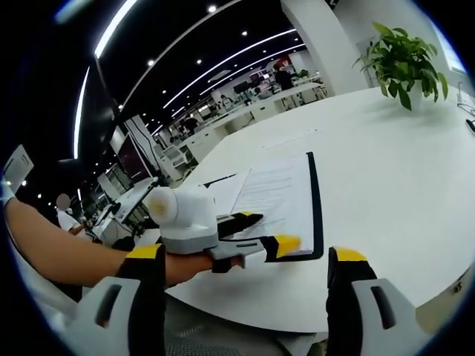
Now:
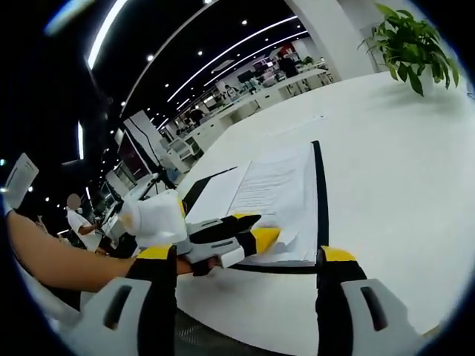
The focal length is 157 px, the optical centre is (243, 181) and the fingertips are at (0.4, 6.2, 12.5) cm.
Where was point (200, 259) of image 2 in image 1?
[224, 257]
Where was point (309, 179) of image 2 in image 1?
[304, 185]
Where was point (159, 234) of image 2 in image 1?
[193, 226]
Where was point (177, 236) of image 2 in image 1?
[208, 230]
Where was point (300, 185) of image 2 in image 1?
[297, 191]
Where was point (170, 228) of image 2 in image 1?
[204, 220]
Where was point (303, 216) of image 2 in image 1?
[300, 217]
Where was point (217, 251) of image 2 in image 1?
[241, 251]
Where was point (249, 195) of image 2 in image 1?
[250, 198]
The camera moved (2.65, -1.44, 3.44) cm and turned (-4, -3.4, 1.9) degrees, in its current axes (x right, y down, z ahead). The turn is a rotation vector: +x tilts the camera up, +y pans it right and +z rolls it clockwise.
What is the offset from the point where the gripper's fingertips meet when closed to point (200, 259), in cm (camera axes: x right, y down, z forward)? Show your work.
Match in image 1: (224, 257)
Lens distortion: too large to triangulate
Depth by eye ≈ 16.0 cm
Right of the camera ≈ -5.0 cm
Down from the camera ≈ 9.0 cm
From the fingertips = (right, down, depth) - fingertips = (-5.0, 9.0, 16.0) - (0.4, 6.2, 12.5) = (-5.4, 2.8, 3.5) cm
Between the fingers? no
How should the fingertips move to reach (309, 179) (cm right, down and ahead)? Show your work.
Match in image 1: (304, 185)
Lens distortion: small
With the camera's turn undone = (304, 185) rotated by (4, 3.4, -1.9) degrees = (315, 172)
Parallax in y = 172 - 179 = -7 px, too small to triangulate
Depth by eye ≈ 27.4 cm
Right of the camera ≈ 12.2 cm
Down from the camera ≈ -0.5 cm
From the fingertips = (right, down, depth) - fingertips = (12.2, -0.5, 27.4) - (0.4, 6.2, 12.5) = (11.8, -6.7, 14.9) cm
Between the fingers? no
